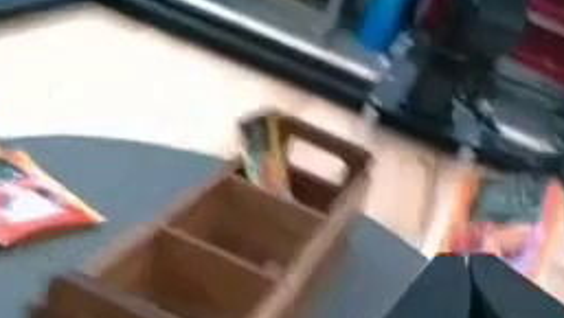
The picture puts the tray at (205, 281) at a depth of 13.7 inches.
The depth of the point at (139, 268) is 13.4 inches.
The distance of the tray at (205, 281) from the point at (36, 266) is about 3.4 inches.
